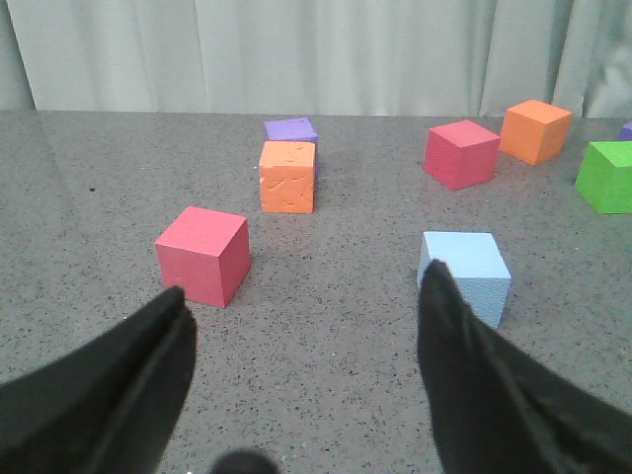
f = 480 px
Input: How much distance lies between the surface at <549, 163> and the surface at <2, 218>, point to point (millimetres)? Roughly is fine.
Output: Around 676 mm.
Input: Distance of the surface at <158, 55> relative to the surface at <554, 140> (millimetres)? Roughly is fine.
Output: roughly 590 mm
Input: Estimate how far from the lens the surface at <544, 123> is. Measure in millimetres. Roughly is fine.
Output: Estimated at 612 mm.
Input: Estimate how far from the lens the surface at <554, 140> is. Measure in millimetres. Roughly is fine.
Output: That's 645 mm.
